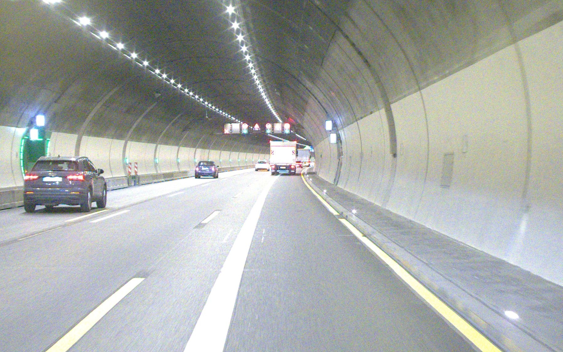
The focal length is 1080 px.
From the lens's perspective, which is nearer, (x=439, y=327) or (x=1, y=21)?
(x=439, y=327)

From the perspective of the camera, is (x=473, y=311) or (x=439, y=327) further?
(x=473, y=311)

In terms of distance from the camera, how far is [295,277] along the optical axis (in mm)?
14478

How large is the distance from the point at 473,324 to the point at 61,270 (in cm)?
704

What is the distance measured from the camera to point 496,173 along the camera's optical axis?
17.5 m

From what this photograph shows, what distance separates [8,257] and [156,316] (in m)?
7.31

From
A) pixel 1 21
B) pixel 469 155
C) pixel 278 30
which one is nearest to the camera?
pixel 469 155

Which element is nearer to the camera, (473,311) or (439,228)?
(473,311)

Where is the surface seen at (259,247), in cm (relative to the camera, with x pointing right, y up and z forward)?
(-39, -126, 1923)

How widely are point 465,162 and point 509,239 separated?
17.3 ft

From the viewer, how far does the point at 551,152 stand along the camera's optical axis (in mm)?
14057

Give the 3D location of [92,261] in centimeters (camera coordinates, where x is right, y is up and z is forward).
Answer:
(-291, -131, 1655)

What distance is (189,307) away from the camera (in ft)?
37.7

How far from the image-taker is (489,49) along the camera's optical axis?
17.0 metres

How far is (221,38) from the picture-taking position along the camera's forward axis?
60016 mm

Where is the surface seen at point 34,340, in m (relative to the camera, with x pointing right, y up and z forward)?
(-2.17, -1.44, 9.51)

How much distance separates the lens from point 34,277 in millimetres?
14512

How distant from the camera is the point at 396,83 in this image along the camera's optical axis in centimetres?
2968

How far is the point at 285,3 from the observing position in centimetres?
3666

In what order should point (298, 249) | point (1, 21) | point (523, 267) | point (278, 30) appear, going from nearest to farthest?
point (523, 267)
point (298, 249)
point (1, 21)
point (278, 30)

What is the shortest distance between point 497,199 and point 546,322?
750 cm

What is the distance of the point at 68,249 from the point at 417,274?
273 inches

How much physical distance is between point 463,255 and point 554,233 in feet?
9.81
